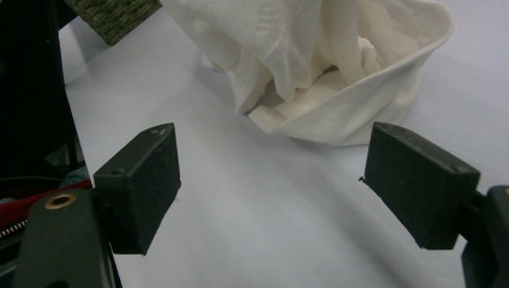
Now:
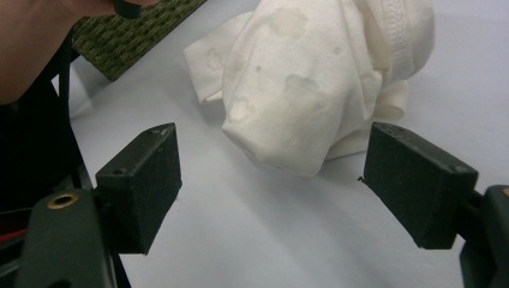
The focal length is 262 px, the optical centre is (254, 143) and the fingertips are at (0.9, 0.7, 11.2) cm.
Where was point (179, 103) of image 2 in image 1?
[181, 76]
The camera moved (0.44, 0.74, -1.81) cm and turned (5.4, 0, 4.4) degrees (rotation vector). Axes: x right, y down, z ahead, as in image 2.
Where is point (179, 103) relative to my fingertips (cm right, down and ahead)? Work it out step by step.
Match in image 1: (181, 76)
Lens distortion: small
With the camera's turn undone = (181, 76) rotated by (-5.4, 0, -4.4) degrees = (178, 107)
Disparity in y = 107 - 103 = 4 px, too small to triangulate
Estimated depth ≈ 28.5 cm
Right of the camera = (x - centre x) × depth / focal length = (179 - 254) × 28.5 / 262 = -8.2 cm
Down from the camera = (y - centre y) × depth / focal length = (103 - 143) × 28.5 / 262 = -4.4 cm
Offset = (right, down, depth) - fingertips = (-8.2, -4.4, 28.5) - (0.9, 0.7, 11.2) = (-9.1, -5.1, 17.3) cm
Between the fingers? no
